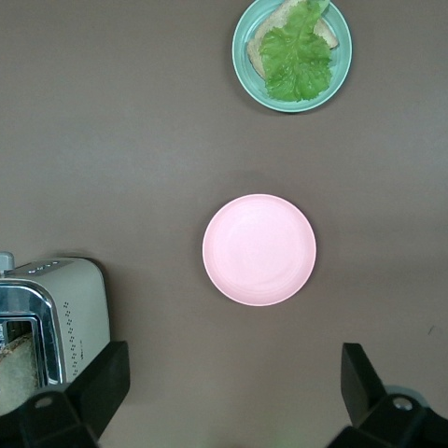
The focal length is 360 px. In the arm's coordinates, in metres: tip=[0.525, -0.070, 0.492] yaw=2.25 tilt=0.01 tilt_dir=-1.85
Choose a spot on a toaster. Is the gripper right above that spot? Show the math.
Toaster: pixel (48, 301)
Spot straight below the gripper: (253, 240)
Gap right in the picture ≈ -0.285 m
Gap up in the picture ≈ -0.062 m
Picture right, in the arm's axes = (cos(yaw), sin(yaw)) = (cos(2.25), sin(2.25)) = (-0.628, 0.778)
Picture up, in the arm's axes = (-sin(yaw), cos(yaw)) = (-0.778, -0.628)
Move = gap right × picture right + gap up × picture up = -0.285 × (-0.628, 0.778) + (-0.062) × (-0.778, -0.628) = (0.227, -0.183) m
Target = tip + move = (0.525, -0.070) + (0.227, -0.183) = (0.752, -0.253) m
Length of the move = √(0.227² + (-0.183)²) = 0.292 m
Lined up (within 0.02 m)? 0.292 ≥ 0.02, so no
